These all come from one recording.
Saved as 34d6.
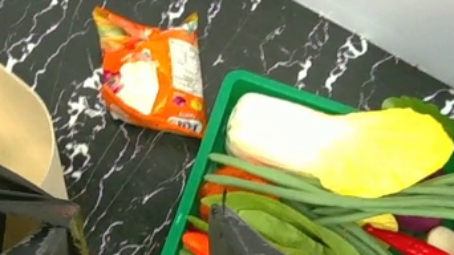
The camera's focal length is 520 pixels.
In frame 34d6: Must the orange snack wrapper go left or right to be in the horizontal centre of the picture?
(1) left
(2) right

2

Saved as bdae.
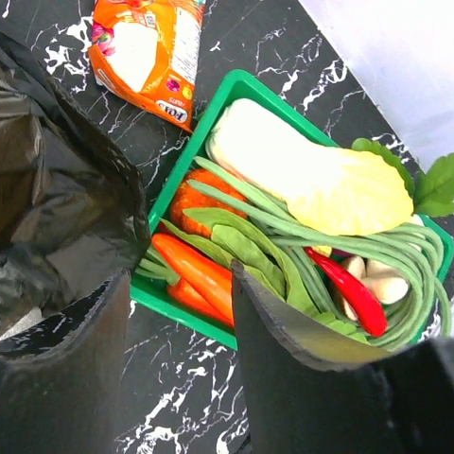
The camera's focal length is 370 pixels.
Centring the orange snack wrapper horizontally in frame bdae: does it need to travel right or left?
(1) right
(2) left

1

